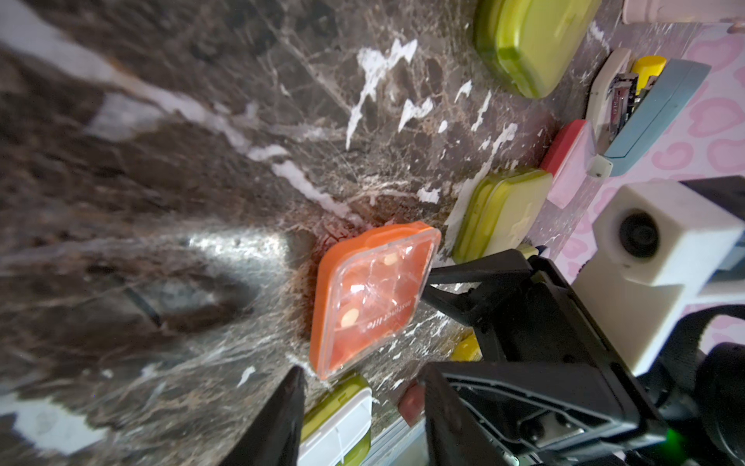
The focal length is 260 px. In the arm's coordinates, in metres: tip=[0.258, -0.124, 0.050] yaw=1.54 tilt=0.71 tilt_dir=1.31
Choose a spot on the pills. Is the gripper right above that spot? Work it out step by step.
Pills: pixel (349, 318)
Where the gripper would land: (328, 334)
Gap right in the picture ≈ 0.013 m
Gap up in the picture ≈ -0.003 m
Picture right, in the arm's axes = (cos(yaw), sin(yaw)) = (cos(1.54), sin(1.54)) = (0.031, 1.000)
Picture up, in the arm's axes = (-sin(yaw), cos(yaw)) = (-1.000, 0.031)
Move = gap right × picture right + gap up × picture up = 0.013 × (0.031, 1.000) + (-0.003) × (-1.000, 0.031) = (0.003, 0.013) m
Goal = tip + move = (0.258, -0.124) + (0.003, 0.013) = (0.261, -0.111) m
Length of the move = √(0.003² + 0.013²) = 0.013 m
Lined up (within 0.02 m)? 0.013 < 0.02, so yes
